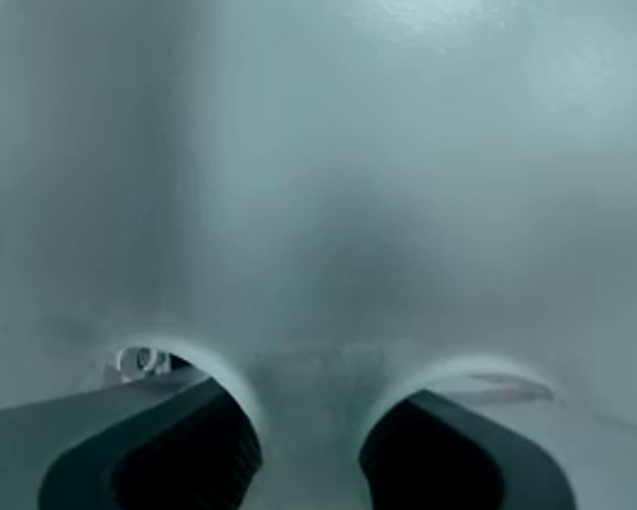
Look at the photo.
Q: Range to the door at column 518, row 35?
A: Roughly 14.1 cm.
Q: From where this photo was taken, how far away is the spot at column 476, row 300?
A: It's 15.5 cm away.
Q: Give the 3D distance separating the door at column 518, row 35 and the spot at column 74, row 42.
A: My estimate is 23.9 cm.
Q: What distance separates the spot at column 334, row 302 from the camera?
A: Looks like 16.1 cm.
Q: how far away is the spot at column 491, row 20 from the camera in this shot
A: It's roughly 14.2 cm from the lens.
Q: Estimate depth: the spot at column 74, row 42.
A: About 16.6 cm from the camera.
